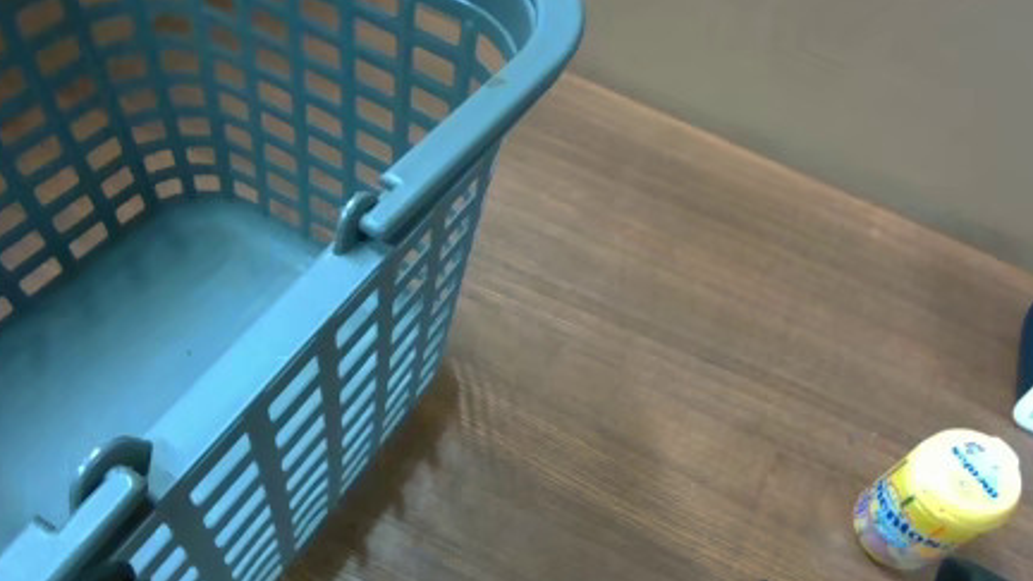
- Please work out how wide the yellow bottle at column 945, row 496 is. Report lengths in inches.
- I'd say 2.1 inches.
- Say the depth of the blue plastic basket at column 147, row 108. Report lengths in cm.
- 47.8 centimetres.
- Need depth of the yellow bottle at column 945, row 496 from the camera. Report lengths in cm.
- Around 42.5 centimetres.
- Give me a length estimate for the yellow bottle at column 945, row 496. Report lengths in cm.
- I'd guess 10.5 centimetres.
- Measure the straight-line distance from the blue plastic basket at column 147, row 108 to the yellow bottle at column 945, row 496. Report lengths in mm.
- Estimated: 523 millimetres.
